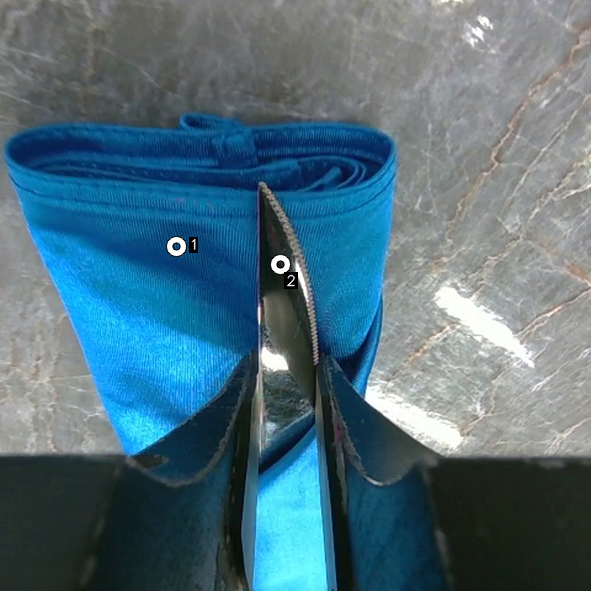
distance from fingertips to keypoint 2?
Keypoint 2 lies roughly 3.7 cm from the fingertips.
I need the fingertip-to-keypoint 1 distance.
From the end effector fingertips to keypoint 1 it is 4.9 cm.
